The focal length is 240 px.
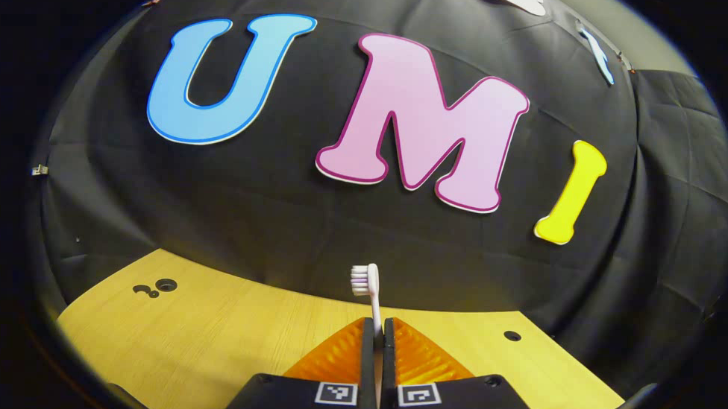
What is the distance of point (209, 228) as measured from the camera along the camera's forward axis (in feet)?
1.394

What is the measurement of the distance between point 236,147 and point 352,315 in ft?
1.438

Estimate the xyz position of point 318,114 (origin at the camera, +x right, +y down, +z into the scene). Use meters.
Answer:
(-0.077, -0.171, 0.368)

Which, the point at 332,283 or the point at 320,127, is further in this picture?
the point at 332,283

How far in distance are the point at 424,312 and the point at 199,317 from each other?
49.6 centimetres

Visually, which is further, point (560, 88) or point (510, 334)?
point (510, 334)

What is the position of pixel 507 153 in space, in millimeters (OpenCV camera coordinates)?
(279, -118, 400)

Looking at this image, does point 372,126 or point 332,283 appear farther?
point 332,283

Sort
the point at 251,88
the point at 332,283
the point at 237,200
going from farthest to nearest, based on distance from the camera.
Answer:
the point at 332,283, the point at 237,200, the point at 251,88

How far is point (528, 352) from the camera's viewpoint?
1.182ft

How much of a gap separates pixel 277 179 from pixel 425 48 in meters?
0.377

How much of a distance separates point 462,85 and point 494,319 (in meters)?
0.655

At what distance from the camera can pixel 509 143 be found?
0.389m

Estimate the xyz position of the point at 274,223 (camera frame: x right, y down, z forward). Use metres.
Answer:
(-0.168, 0.038, 0.427)

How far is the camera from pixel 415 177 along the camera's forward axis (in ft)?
1.346

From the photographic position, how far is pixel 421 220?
0.439 metres

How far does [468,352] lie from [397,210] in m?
0.373

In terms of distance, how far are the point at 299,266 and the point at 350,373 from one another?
0.410 metres

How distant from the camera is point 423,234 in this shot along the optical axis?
1.470 ft

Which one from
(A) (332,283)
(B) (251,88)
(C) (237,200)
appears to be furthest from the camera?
(A) (332,283)

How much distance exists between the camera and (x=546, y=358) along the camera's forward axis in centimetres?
32.3

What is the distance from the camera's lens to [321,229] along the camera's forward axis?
435mm

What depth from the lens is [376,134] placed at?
15.13 inches
